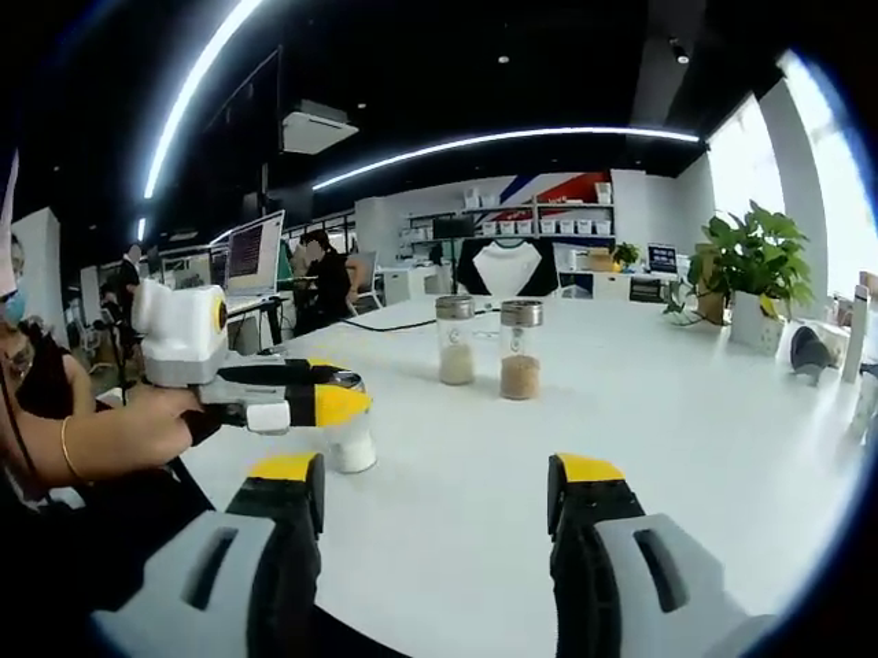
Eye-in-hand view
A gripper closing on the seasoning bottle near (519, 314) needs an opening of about 0.04 m.
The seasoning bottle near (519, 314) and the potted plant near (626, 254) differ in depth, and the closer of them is the seasoning bottle.
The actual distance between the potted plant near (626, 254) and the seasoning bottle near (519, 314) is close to 2.95 m.
